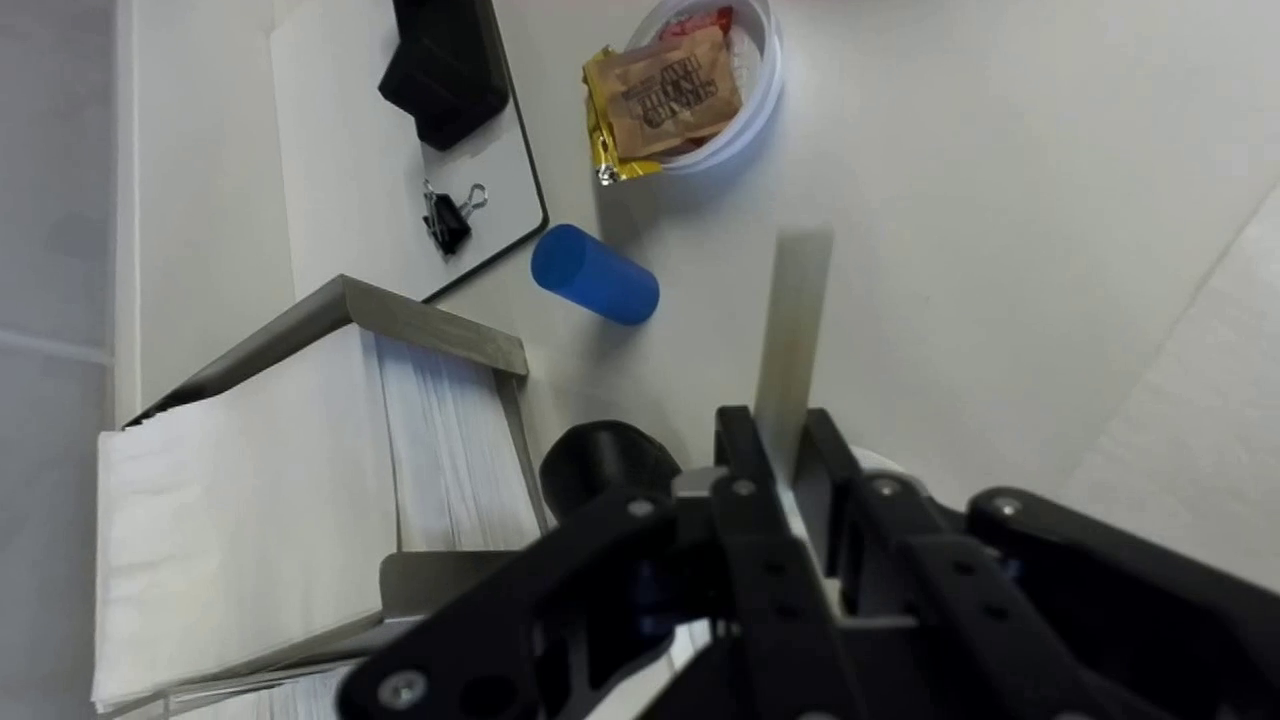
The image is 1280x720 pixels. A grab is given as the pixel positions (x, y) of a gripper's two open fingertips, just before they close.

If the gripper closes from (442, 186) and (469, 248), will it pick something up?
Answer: Yes

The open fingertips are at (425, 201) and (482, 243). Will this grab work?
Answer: Yes

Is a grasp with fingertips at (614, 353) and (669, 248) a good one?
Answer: No

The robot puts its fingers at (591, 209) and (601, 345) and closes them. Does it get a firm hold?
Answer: Yes

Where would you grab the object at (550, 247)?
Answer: [[572, 328], [622, 227]]

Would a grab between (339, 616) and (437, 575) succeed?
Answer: Yes

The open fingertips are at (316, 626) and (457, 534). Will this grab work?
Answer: Yes

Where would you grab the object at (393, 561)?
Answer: [[326, 620], [455, 574]]

